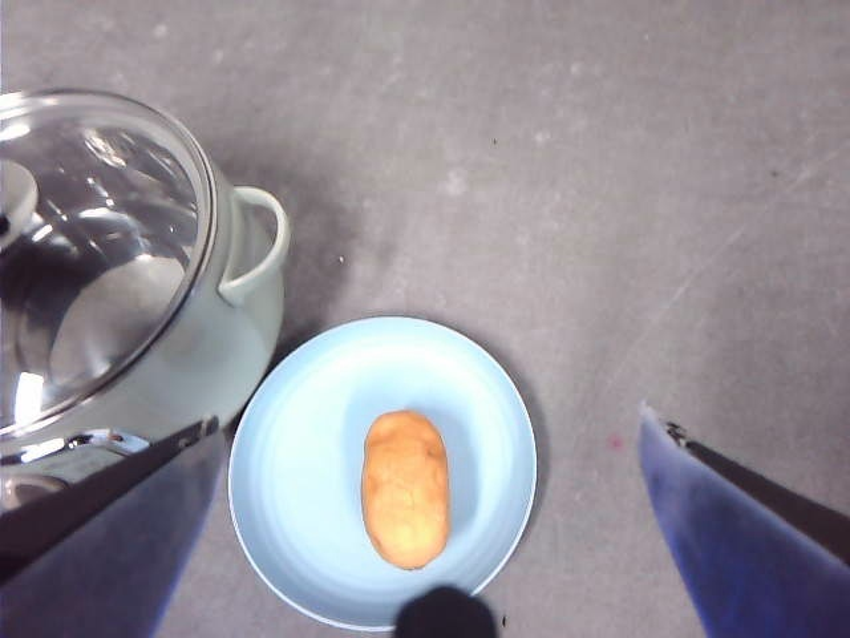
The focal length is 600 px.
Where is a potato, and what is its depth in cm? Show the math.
Location: (405, 488)
Edge pixels: (405, 410), (405, 569)
Span in the image = 569 − 410 = 159 px
Actual span ≈ 9.2 cm
Depth = focal length × actual span / span in the image = 600 × 9.2 / 159 = 34.7 cm
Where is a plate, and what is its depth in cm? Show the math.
Location: (307, 453)
Edge pixels: (237, 532), (525, 409)
Span in the image = √((525 − 237)² + (532 − 409)²) = 313 px
Actual span ≈ 20.0 cm
Depth = focal length × actual span / span in the image = 600 × 20.0 / 313 = 38.3 cm
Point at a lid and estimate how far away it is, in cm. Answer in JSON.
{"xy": [93, 239], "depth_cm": 45.8}
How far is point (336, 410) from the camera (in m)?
0.425
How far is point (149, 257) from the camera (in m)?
0.477
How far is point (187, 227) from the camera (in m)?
0.450
